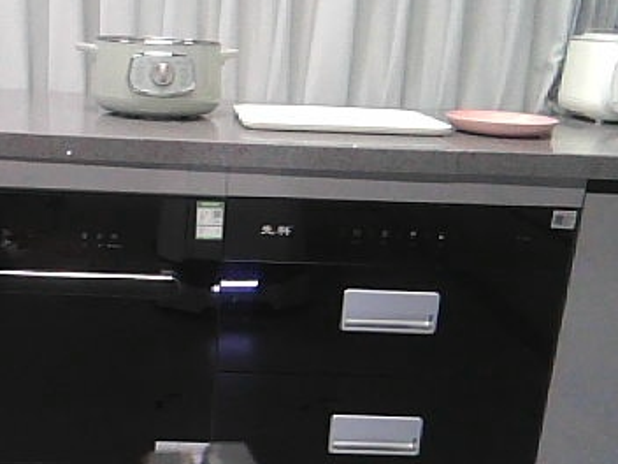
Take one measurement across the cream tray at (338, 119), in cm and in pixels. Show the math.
Physical size ≈ 40.0 cm
Endpoints: (235, 117), (449, 123)
Size in pixels = √((449 − 235)² + (123 − 117)²) = 214 px
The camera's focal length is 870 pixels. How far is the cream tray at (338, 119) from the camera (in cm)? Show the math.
Depth = focal length × physical size ÷ size in pixels = 870 × 40.0 ÷ 214 = 162.6 cm
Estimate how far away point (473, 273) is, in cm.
147.8
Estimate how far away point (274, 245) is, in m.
1.453
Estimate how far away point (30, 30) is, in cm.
196.7
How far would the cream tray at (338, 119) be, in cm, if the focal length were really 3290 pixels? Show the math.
Depth = focal length × physical size ÷ size in pixels = 3290 × 40.0 ÷ 214 = 615.0 cm
